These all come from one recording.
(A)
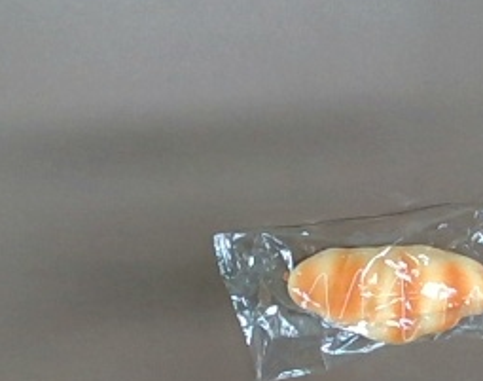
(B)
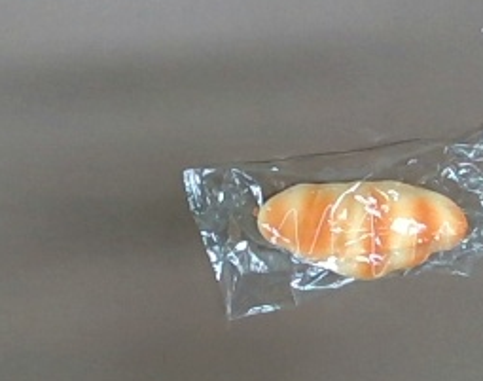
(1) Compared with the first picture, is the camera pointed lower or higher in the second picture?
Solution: lower
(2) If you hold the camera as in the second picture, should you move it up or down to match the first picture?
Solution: up
